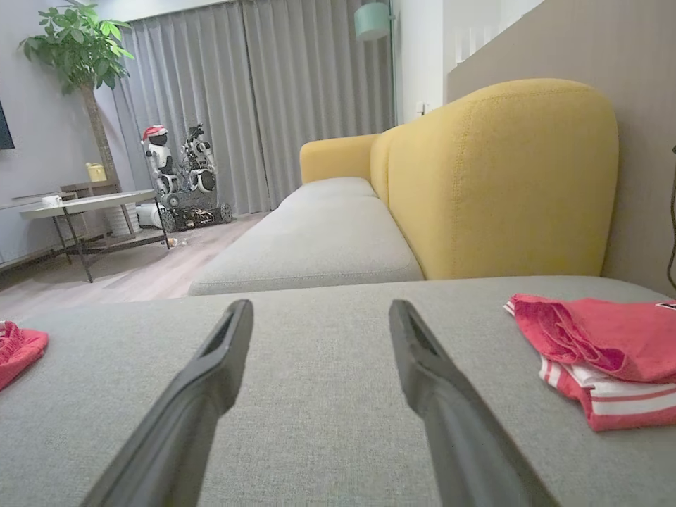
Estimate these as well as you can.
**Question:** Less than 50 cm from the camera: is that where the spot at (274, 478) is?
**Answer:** Yes

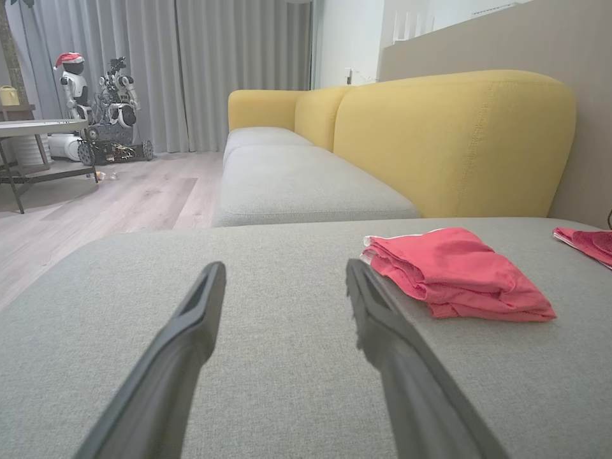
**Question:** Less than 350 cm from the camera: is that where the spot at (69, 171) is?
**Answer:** Yes

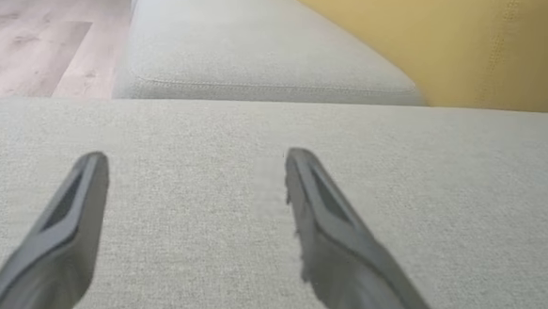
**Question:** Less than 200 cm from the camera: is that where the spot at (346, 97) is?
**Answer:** Yes

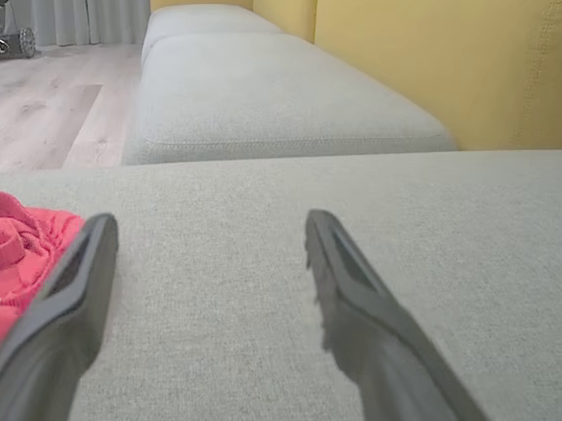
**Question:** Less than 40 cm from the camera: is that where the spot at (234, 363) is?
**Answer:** Yes

